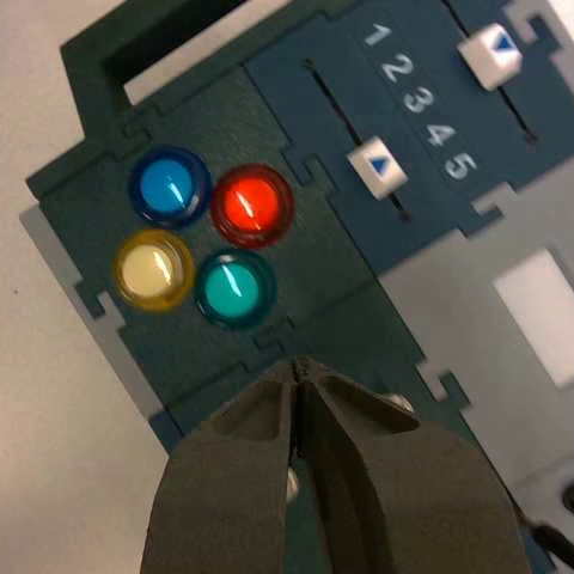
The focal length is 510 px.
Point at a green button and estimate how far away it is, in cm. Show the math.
Position in the image: (231, 284)
Edges: (219, 265), (244, 315)
Span in the image = sqrt((244 - 219)^2 + (315 - 265)^2) = 56 px
Real span ≈ 2.1 cm
Depth = focal length * real span / span in the image = 510 * 2.1 / 56 = 19.1 cm
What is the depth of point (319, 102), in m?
0.197
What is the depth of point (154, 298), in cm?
19.8
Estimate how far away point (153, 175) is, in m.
0.195
